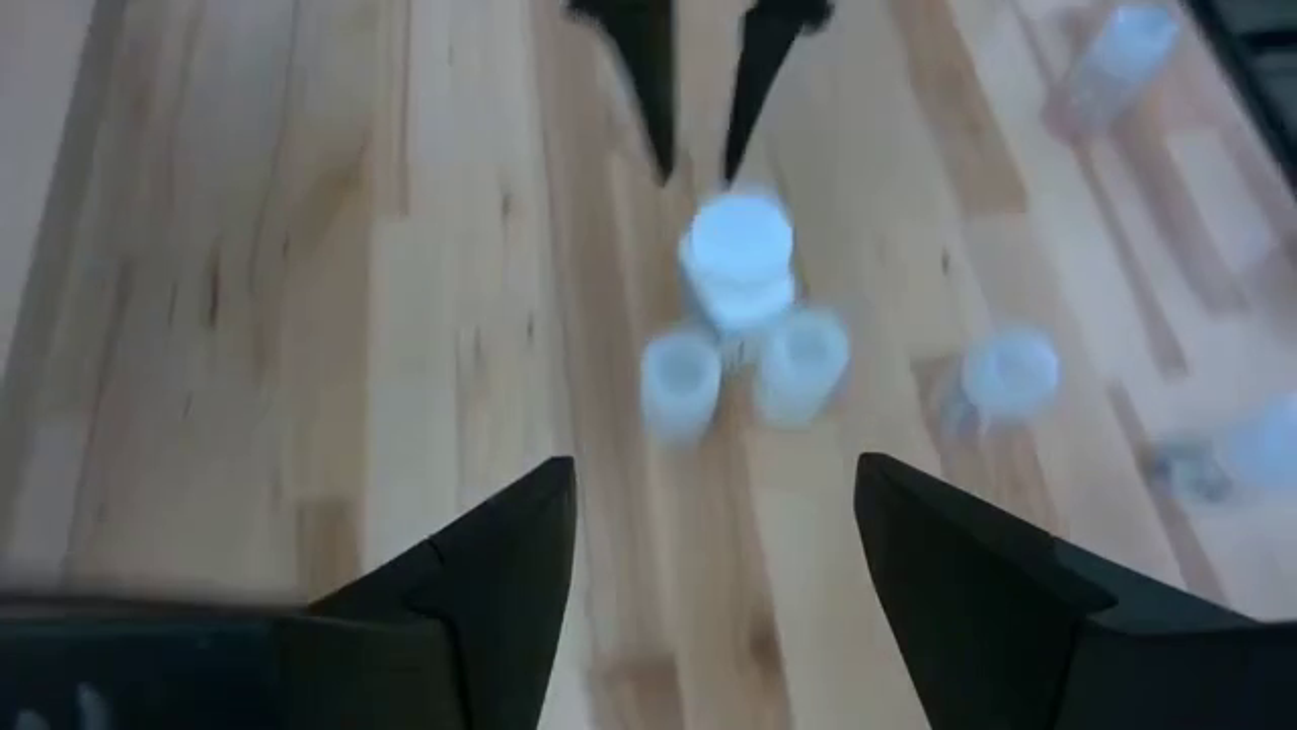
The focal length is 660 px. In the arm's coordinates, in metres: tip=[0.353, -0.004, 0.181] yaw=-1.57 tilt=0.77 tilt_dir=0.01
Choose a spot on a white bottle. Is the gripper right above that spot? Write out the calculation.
White bottle: pixel (736, 244)
Spot straight below the gripper: (686, 598)
Gap right in the image ≈ 0.019 m
Gap up in the image ≈ 0.118 m
Image right, in the arm's axes = (cos(yaw), sin(yaw)) = (cos(-1.57), sin(-1.57)) = (0.001, -1.000)
Image up, in the arm's axes = (-sin(yaw), cos(yaw)) = (1.000, 0.001)
Move = gap right * image right + gap up * image up = 0.019 * (0.001, -1.000) + 0.118 * (1.000, 0.001) = (0.118, -0.019) m
Target = tip + move = (0.353, -0.004) + (0.118, -0.019) = (0.471, -0.023) m
Distance to move = sqrt(0.118^2 + (-0.019)^2) = 0.120 m
Lined up (within 0.02 m)? 0.120 >= 0.02, so no
